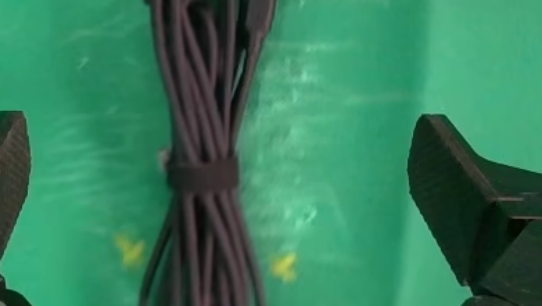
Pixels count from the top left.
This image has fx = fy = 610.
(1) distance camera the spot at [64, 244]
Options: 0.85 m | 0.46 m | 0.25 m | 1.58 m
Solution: 0.25 m
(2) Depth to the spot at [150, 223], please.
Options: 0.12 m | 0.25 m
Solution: 0.25 m
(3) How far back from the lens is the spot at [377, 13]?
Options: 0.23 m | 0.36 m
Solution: 0.23 m
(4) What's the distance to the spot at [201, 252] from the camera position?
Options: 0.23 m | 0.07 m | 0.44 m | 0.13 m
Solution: 0.23 m
